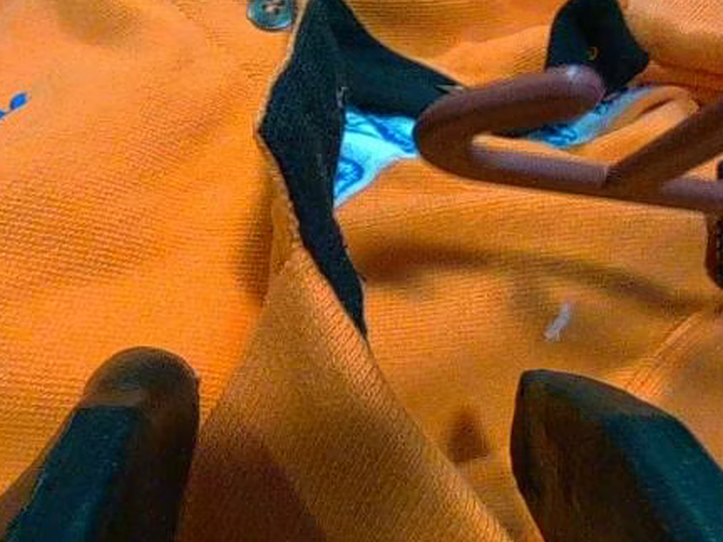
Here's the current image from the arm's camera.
the surface at (x=693, y=373) depth:
14.1 centimeters
the surface at (x=255, y=506) depth estimate:
9.1 centimeters
closer to camera (the surface at (x=397, y=308) vs the surface at (x=313, y=362)):
the surface at (x=313, y=362)
the surface at (x=107, y=255) depth:
11.3 centimeters
sensor-to-surface at (x=52, y=295) distance:
10.5 centimeters
depth reading for the surface at (x=169, y=370):
9.2 centimeters
point-to-point distance the surface at (x=255, y=506)–the surface at (x=313, y=362):
2.2 centimeters
